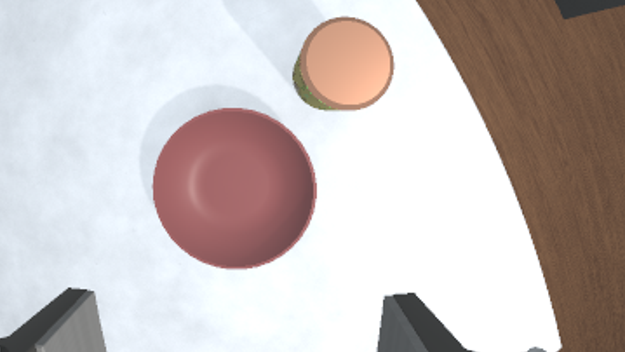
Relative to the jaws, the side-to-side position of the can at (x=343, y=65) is 0.06 metres right.
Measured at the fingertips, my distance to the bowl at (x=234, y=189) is 0.29 metres.
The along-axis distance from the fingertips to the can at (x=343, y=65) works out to 0.16 metres.
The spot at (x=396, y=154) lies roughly 0.32 metres from the fingertips.
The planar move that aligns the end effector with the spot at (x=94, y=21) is 0.18 metres left and 0.17 metres up.
